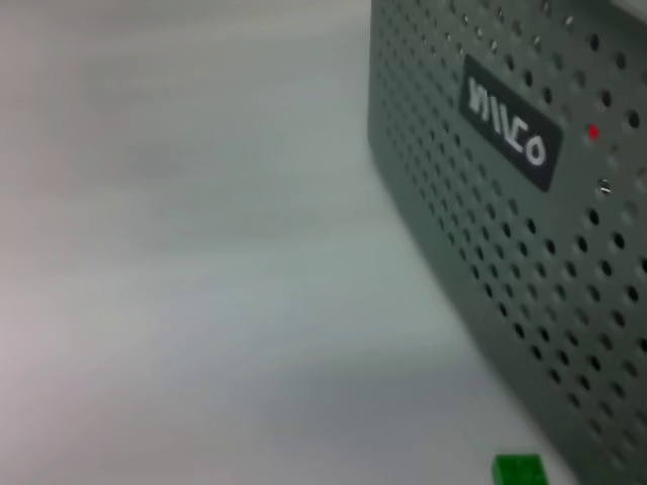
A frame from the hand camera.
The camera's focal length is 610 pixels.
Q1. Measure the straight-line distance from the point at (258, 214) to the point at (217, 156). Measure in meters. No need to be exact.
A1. 0.06

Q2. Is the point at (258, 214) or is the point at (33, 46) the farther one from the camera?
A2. point at (33, 46)

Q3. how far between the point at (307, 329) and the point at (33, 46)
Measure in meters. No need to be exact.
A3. 0.33

